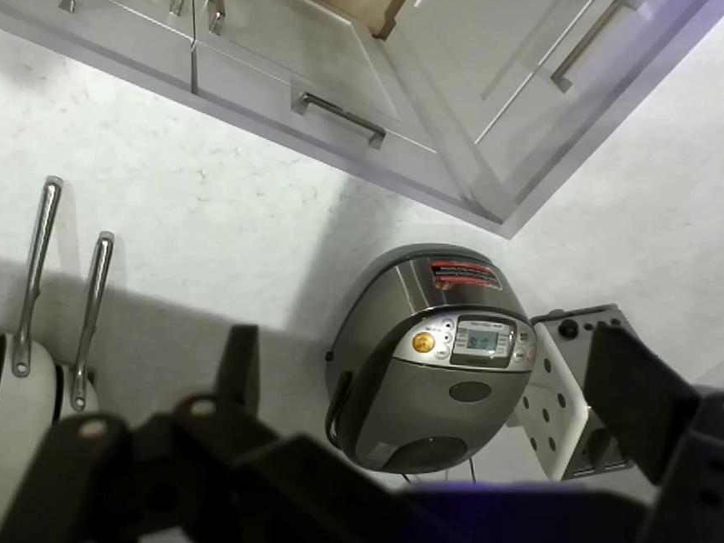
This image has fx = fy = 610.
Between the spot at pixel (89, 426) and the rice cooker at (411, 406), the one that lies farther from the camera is the rice cooker at (411, 406).
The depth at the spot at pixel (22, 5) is 64 cm.
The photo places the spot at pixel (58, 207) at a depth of 69 cm.
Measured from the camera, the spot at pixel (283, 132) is 73 cm away.
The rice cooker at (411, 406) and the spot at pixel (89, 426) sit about 71 cm from each other.
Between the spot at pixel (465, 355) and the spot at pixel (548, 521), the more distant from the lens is the spot at pixel (465, 355).
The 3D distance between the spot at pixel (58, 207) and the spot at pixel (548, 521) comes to 72 cm.
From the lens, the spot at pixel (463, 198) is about 98 cm away.
